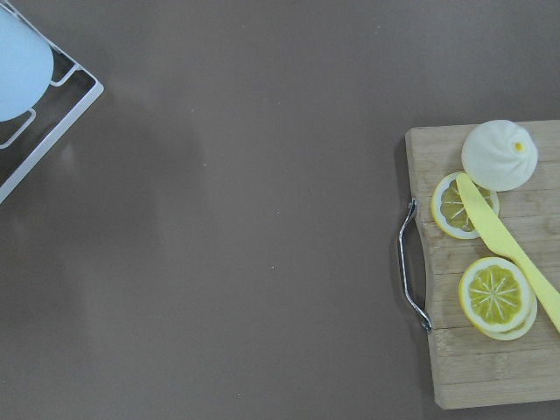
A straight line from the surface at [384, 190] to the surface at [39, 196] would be 30.5 cm long.
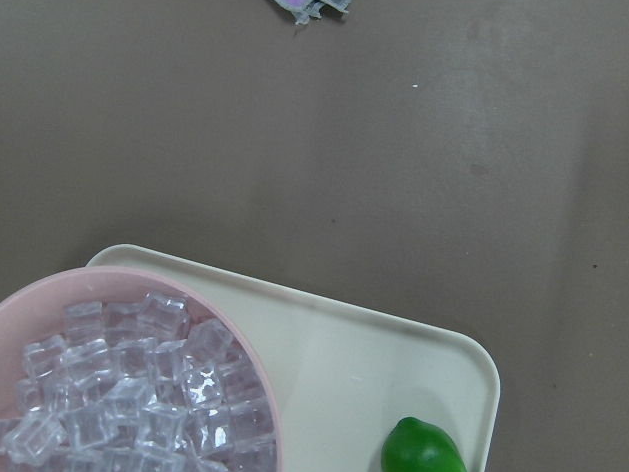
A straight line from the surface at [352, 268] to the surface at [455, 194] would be 9.3 cm long.
